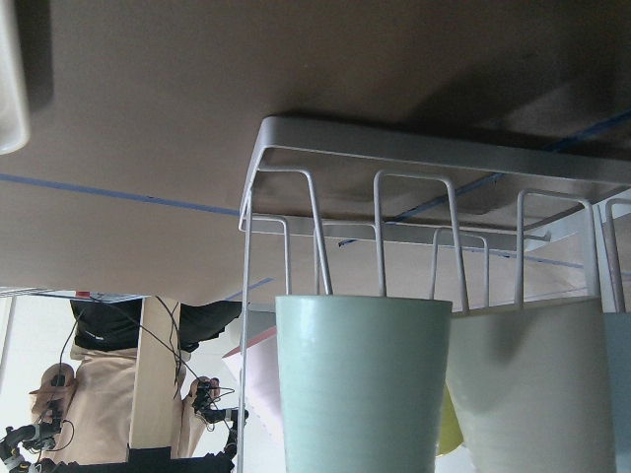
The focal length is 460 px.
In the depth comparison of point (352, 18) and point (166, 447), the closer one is point (352, 18).
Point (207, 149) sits 23.1cm from the camera.
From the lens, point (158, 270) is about 50.1cm away.
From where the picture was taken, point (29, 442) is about 117.1cm away.
